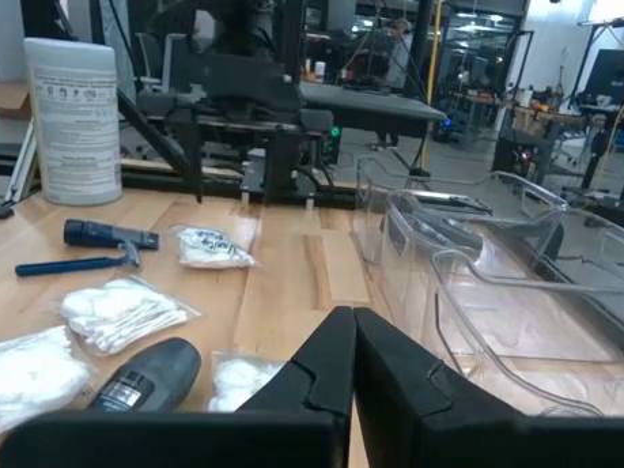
[request] To get to the white packet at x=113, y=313, does the white canister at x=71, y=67 need to travel up or down in the frame?
[reply] down
[request] Does moving the white canister to where the white packet is mean moving it farther from the camera or closer to the camera?
[reply] closer
